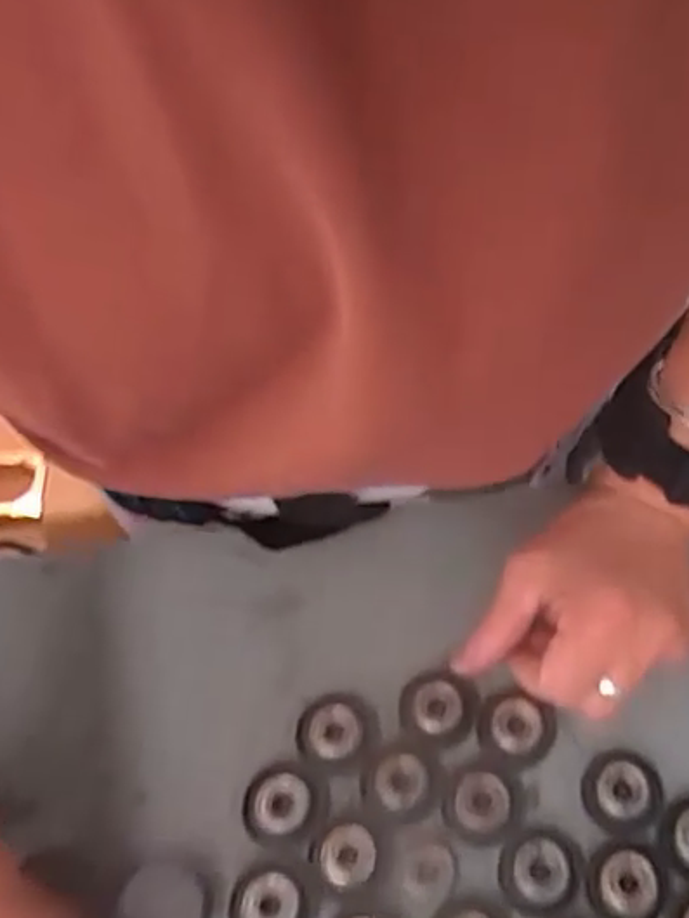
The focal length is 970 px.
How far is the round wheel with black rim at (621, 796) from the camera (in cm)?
39.5
